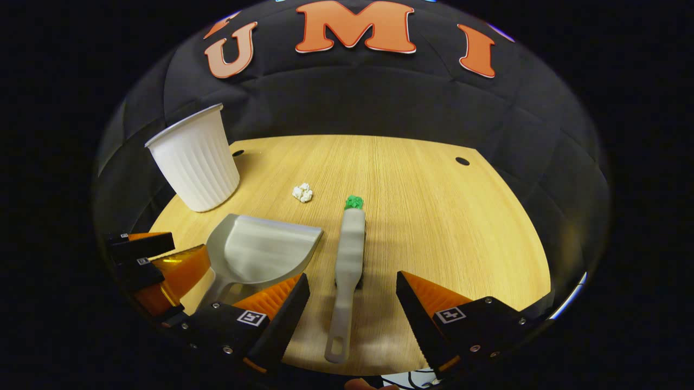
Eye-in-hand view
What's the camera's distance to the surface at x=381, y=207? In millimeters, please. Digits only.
295
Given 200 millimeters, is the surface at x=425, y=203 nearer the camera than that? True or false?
false
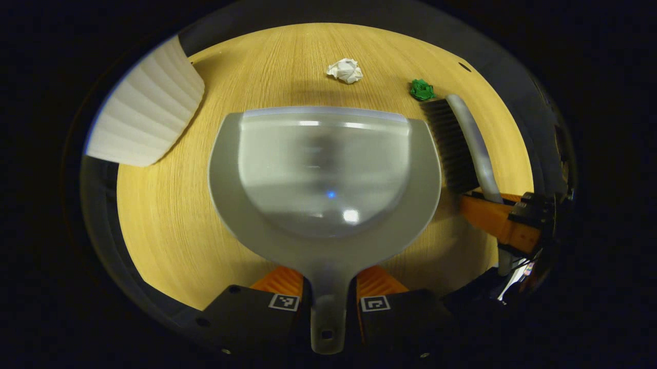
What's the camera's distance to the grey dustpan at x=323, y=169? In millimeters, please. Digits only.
159
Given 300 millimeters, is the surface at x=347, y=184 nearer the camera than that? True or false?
true
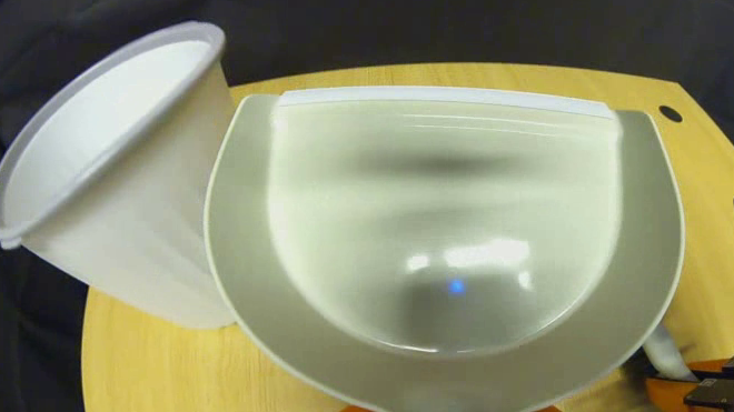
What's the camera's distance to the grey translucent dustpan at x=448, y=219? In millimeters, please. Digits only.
166
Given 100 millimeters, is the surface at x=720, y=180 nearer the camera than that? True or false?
false
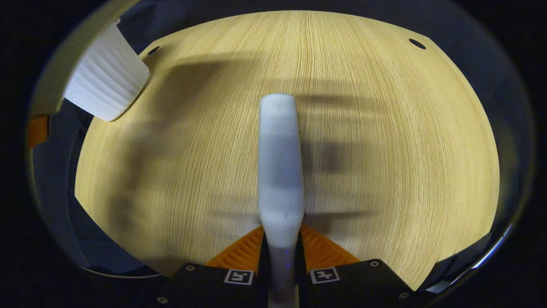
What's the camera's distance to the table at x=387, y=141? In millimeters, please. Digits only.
157
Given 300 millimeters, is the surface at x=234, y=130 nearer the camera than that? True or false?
true
